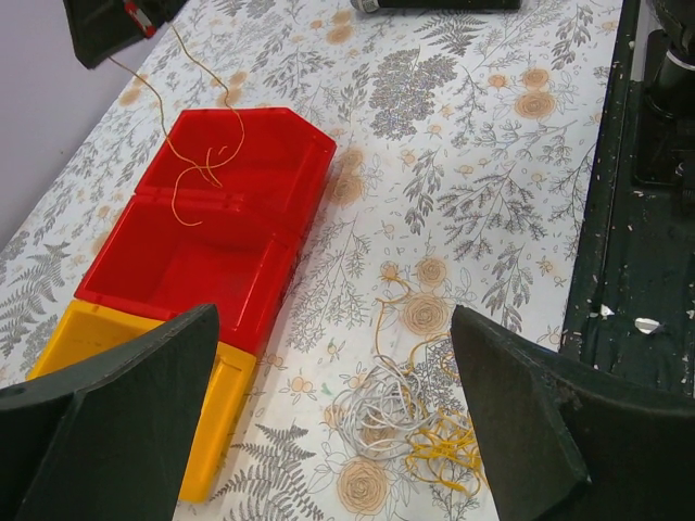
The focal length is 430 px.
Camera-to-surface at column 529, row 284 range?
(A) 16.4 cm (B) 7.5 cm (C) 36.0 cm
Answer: (C) 36.0 cm
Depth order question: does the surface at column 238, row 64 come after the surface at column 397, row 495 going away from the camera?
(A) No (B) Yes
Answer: (B) Yes
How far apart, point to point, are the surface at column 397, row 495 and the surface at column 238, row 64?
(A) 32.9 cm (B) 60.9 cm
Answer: (B) 60.9 cm
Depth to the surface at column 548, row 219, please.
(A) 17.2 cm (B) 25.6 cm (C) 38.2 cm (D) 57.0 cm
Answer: (C) 38.2 cm
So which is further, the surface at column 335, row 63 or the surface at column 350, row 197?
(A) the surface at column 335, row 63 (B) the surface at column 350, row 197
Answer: (A) the surface at column 335, row 63
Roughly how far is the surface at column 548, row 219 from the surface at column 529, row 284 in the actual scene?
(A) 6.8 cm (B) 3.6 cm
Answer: (A) 6.8 cm
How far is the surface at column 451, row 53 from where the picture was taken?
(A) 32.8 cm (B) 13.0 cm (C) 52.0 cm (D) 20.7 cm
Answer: (C) 52.0 cm
